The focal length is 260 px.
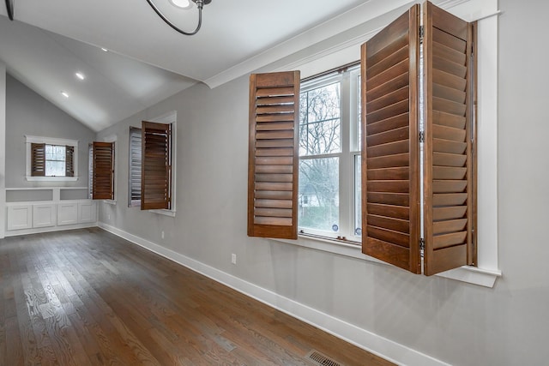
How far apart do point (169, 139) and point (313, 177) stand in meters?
2.79

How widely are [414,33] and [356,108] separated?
2.46 ft

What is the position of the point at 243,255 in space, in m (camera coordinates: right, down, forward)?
(-0.35, 0.81, 2.94)

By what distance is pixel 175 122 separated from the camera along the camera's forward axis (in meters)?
4.12

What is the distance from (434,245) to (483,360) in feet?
2.52

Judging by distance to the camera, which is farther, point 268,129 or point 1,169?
point 1,169

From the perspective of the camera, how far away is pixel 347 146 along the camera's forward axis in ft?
6.89

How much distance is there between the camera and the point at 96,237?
5797 mm

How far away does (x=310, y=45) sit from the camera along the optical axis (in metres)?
2.33

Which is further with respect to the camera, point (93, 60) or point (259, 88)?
point (93, 60)

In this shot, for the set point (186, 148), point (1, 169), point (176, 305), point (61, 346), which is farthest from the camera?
point (1, 169)

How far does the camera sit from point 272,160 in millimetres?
2262

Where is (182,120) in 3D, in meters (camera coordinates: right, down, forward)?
(-1.41, -0.96, 3.99)

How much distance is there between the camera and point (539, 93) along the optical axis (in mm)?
1310

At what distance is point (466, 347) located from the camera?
1505 millimetres

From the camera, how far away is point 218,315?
2.45 meters

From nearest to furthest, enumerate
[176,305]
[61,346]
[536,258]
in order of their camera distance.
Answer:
[536,258] < [61,346] < [176,305]

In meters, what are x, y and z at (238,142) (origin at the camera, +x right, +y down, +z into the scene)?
(-0.41, -0.46, 2.97)

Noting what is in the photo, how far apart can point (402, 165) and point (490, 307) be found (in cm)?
93

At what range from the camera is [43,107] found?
6.54 metres

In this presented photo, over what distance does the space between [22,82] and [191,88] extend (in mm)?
5450

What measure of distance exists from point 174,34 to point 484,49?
91.3 inches

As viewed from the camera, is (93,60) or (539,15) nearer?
(539,15)
